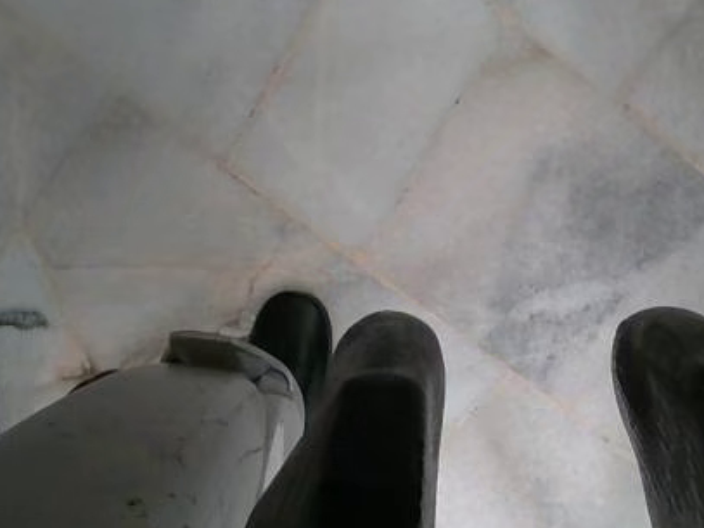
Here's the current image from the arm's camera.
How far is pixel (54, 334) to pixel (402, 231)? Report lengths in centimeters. about 31.6 cm
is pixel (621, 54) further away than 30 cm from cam yes
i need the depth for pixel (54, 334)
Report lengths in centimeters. about 63.5 cm
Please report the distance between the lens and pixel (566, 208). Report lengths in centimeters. about 62.9 cm
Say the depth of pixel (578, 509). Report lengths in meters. about 0.638 m
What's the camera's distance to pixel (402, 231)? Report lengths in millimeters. about 630 mm
